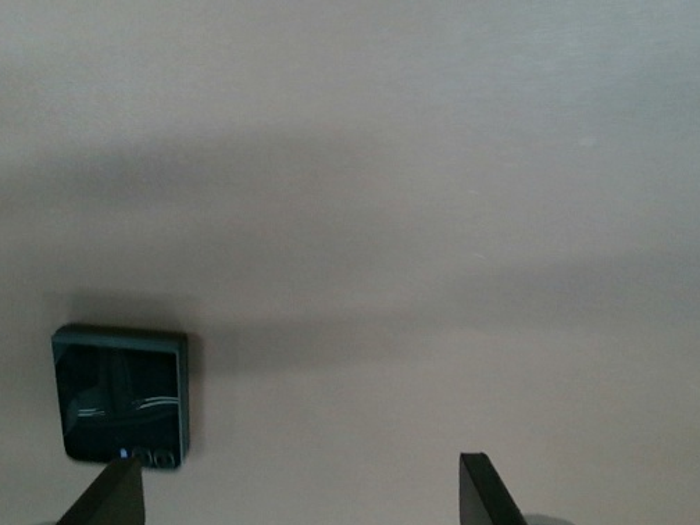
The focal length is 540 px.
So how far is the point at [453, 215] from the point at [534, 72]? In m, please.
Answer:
~0.076 metres
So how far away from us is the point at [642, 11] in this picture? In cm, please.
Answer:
~24.2 centimetres
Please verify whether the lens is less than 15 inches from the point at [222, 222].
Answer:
yes
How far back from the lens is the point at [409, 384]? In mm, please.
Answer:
~300 millimetres
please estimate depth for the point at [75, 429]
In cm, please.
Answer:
~30.2 centimetres
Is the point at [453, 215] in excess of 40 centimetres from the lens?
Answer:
no
